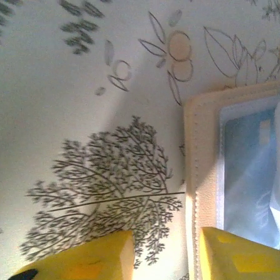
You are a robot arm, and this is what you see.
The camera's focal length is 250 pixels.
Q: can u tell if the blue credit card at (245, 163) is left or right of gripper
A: Right.
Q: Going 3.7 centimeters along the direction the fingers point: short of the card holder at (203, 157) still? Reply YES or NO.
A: NO.
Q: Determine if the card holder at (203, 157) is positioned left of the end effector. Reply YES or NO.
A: NO.
